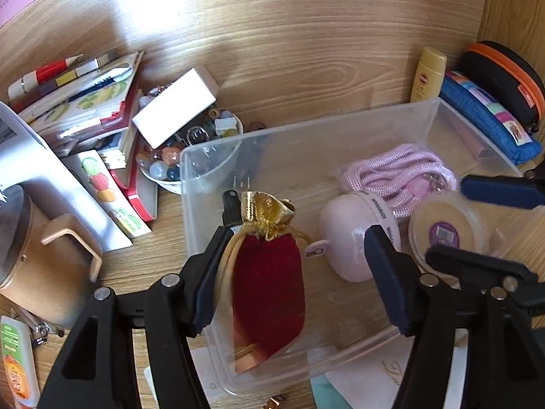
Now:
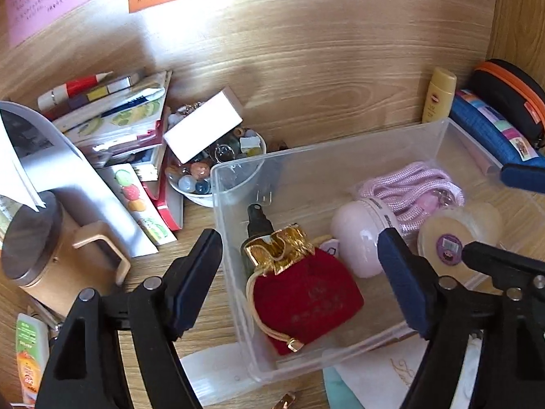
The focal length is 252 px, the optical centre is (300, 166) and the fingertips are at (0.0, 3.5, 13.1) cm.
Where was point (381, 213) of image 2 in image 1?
[369, 199]
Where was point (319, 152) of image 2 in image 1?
[301, 133]
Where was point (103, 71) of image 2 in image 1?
[73, 55]
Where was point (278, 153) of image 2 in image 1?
[255, 133]
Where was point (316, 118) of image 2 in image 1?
[298, 98]
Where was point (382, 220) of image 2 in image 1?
[373, 208]
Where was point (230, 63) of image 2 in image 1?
[205, 41]
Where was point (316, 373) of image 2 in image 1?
[304, 380]
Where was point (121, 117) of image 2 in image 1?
[86, 100]
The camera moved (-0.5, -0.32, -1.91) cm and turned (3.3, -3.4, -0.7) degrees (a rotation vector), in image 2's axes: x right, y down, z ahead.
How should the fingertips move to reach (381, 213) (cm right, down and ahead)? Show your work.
Match in image 1: (369, 199)
Lens distortion: small
Without the rotation = (369, 199) rotated by (-3.3, 3.4, 0.7) degrees = (386, 216)
Shift in x = 386 - 381 = 5 px, too small to triangulate
Estimated depth: about 16.8 cm
Right of the camera: about 5.6 cm
Down from the camera: about 3.3 cm
From the fingertips = (right, down, depth) - fingertips = (5.6, 3.3, 16.8) - (0.0, 3.5, 13.1) = (5.6, -0.2, 3.7) cm
Between the fingers? no
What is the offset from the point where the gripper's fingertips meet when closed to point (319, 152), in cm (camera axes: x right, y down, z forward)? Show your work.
Match in image 1: (301, 133)
Lens distortion: small
Without the rotation = (301, 133) rotated by (-3.3, 3.4, 0.7) degrees = (316, 148)
Shift in y = 148 - 152 = -4 px, too small to triangulate
Estimated depth: about 21.9 cm
Right of the camera = (x - centre x) * depth / focal length = (319 - 300) * 21.9 / 252 = 1.7 cm
Down from the camera = (y - centre y) * depth / focal length = (152 - 166) * 21.9 / 252 = -1.2 cm
From the fingertips = (right, down, depth) - fingertips = (1.7, -1.2, 21.9) - (0.0, 3.5, 13.1) = (1.7, -4.7, 8.8) cm
Between the fingers? no
